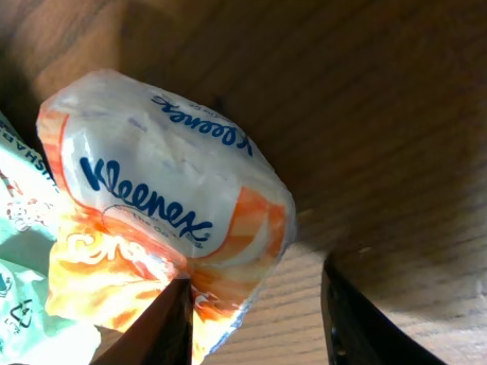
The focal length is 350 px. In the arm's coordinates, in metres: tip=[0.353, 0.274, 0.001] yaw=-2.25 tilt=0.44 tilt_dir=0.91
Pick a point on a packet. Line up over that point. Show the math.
Packet: pixel (178, 212)
Spot straight below the gripper: (248, 302)
Gap right in the image ≈ -0.009 m
Gap up in the image ≈ 0.035 m
Image right, in the arm's axes = (cos(yaw), sin(yaw)) = (cos(-2.25), sin(-2.25)) = (-0.628, -0.778)
Image up, in the arm's axes = (-sin(yaw), cos(yaw)) = (0.778, -0.628)
Move = gap right × image right + gap up × image up = -0.009 × (-0.628, -0.778) + 0.035 × (0.778, -0.628) = (0.033, -0.015) m
New position = tip + move = (0.353, 0.274) + (0.033, -0.015) = (0.386, 0.259) m
Distance to move = √(0.033² + (-0.015)²) = 0.036 m
Lined up before the move (within 0.02 m)? 0.036 ≥ 0.02, so no
